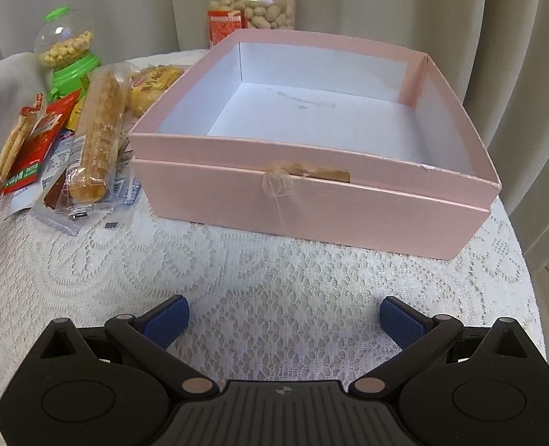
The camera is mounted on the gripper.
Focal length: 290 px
[INFO] lens-to-surface at (432, 101) distance: 22 centimetres
[INFO] distance camera to the surface at (266, 233): 18 centimetres
[INFO] the surface at (318, 20) vs the surface at (304, 225) nearer: the surface at (304, 225)
[INFO] depth offset the surface at (432, 8) relative to the surface at (151, 166): 15 centimetres
[INFO] the surface at (131, 82) depth: 25 centimetres
